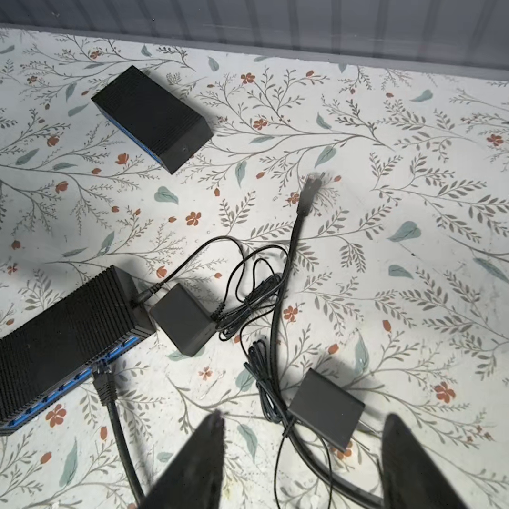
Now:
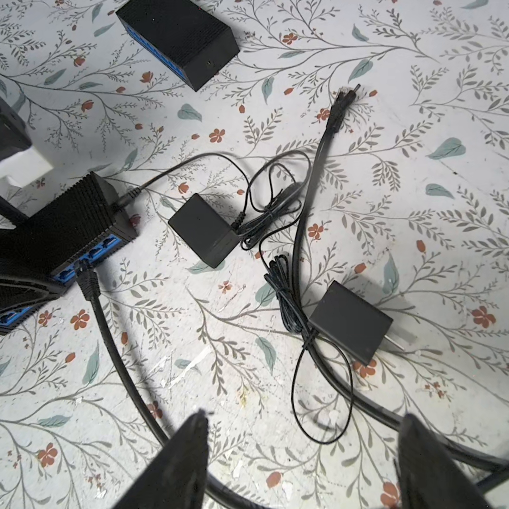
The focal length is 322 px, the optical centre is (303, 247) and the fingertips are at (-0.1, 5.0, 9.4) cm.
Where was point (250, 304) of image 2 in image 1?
[231, 391]
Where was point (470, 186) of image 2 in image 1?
[426, 266]
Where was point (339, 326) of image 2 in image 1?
[316, 415]
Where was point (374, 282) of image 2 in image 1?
[347, 363]
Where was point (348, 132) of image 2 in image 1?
[317, 215]
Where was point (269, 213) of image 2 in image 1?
[250, 304]
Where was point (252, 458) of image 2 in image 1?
out of view
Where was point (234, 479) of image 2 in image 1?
out of view
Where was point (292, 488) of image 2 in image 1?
out of view
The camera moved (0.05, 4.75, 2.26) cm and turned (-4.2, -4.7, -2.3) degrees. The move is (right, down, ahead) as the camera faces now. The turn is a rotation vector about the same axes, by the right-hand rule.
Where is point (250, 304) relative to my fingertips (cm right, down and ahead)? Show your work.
In image 1: (231, 391)
Lens distortion: small, but non-square pixels can throw off triangulation
Estimated depth ~ 26.0 cm
Right of the camera ~ -4.2 cm
Down from the camera ~ 4.3 cm
Offset = (right, down, depth) - fingertips = (-4.2, 4.3, 26.0) - (-0.1, 5.0, 9.4) = (-4.1, -0.7, 16.6) cm
If I closed now, would that point be between the fingertips? no
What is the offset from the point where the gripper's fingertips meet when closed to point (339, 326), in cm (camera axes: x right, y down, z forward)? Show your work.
In image 1: (316, 415)
Lens distortion: small, but non-square pixels can throw off triangulation
Estimated depth ~ 21.7 cm
Right of the camera ~ 2.5 cm
Down from the camera ~ 5.0 cm
Offset = (right, down, depth) - fingertips = (2.5, 5.0, 21.7) - (-0.1, 5.0, 9.4) = (2.6, 0.0, 12.3) cm
If I closed now, would that point be between the fingertips? no
